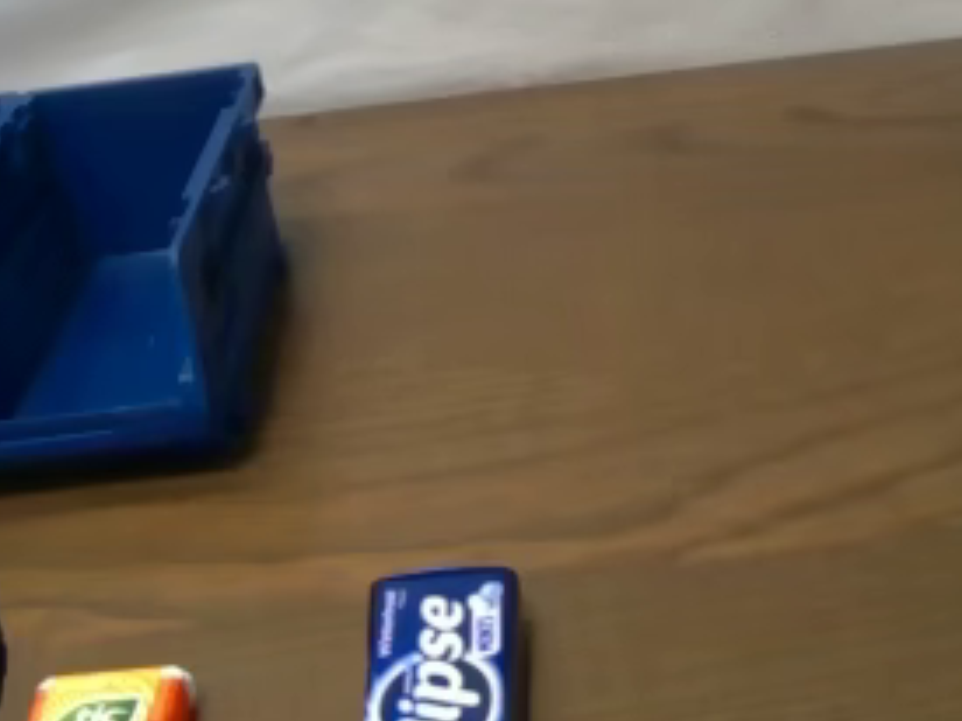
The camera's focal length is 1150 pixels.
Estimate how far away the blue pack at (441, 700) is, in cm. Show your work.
Real span ≈ 3.7 cm
Edges: (365, 700), (522, 700)
Span in pixels = 522 - 365 = 157 px
Distance = focal length × real span / span in pixels = 1150 × 3.7 / 157 = 27.1 cm
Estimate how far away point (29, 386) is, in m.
0.418
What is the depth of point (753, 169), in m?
0.524
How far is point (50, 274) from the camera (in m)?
0.452
